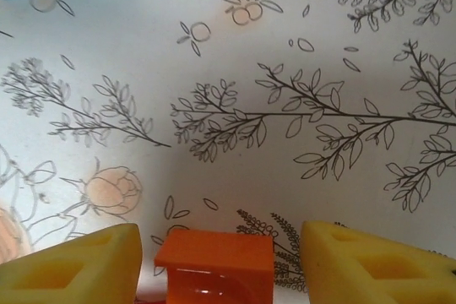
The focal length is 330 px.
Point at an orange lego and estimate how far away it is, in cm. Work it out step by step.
Location: (220, 273)
Edge pixels: (167, 271), (274, 271)
Apparent span = 274 - 167 = 107 px
Physical span ≈ 2.9 cm
Distance from the camera = focal length · physical span / apparent span = 330 · 2.9 / 107 = 8.9 cm
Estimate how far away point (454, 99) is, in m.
0.091
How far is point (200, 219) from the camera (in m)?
0.103
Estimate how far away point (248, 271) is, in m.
0.084
